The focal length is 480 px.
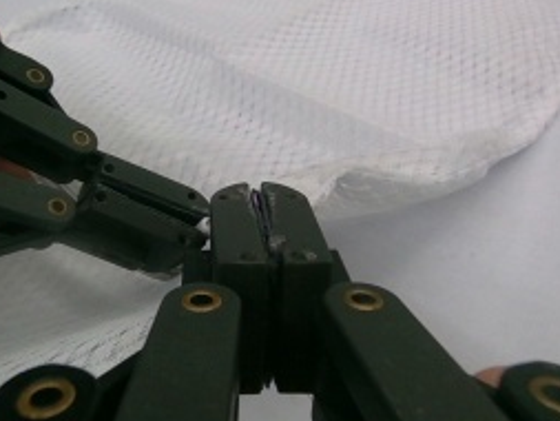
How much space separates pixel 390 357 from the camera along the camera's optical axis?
0.200ft

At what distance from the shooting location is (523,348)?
0.167 m

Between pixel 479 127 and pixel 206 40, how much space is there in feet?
0.525

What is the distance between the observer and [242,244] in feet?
0.277

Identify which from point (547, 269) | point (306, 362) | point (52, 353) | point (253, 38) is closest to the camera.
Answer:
point (306, 362)

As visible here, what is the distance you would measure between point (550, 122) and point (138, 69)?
0.214 meters

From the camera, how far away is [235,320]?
0.221 ft

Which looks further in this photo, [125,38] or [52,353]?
[125,38]

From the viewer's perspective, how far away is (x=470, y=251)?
0.193m

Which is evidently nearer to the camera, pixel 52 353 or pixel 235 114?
pixel 52 353

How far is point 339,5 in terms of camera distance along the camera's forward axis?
0.320 metres

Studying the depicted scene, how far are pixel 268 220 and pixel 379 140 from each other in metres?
0.149

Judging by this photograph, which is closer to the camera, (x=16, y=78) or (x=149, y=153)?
(x=16, y=78)

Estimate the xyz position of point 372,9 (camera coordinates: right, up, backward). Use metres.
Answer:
(0.059, 0.129, -0.317)

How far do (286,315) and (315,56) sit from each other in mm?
227

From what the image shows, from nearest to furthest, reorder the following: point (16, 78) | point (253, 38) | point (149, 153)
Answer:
point (16, 78) → point (149, 153) → point (253, 38)

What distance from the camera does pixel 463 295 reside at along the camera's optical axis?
179 millimetres

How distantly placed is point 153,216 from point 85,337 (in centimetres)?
5.6

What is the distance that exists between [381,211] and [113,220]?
0.375 ft

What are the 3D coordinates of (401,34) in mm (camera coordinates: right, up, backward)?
(72, 105, -297)

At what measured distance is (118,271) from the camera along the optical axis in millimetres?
178

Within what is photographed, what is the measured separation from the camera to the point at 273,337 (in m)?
0.082

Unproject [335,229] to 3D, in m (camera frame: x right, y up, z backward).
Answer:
(0.021, -0.008, -0.197)
